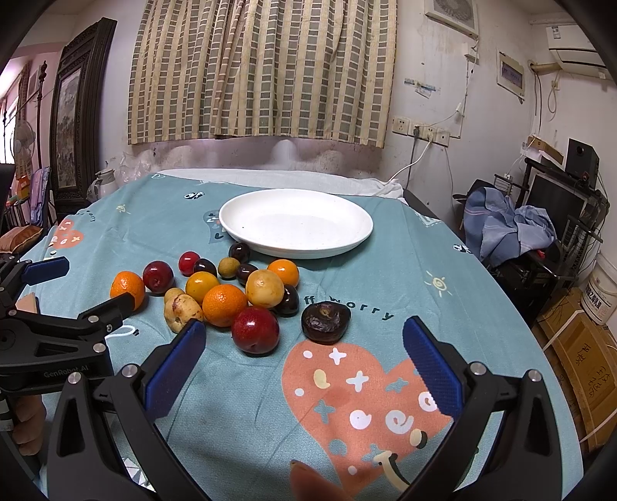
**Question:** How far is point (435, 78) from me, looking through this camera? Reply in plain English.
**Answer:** 0.867 m, roughly.

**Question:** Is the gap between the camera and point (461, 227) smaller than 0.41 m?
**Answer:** No

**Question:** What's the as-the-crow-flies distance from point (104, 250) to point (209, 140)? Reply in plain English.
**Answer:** 1.066 m or so.

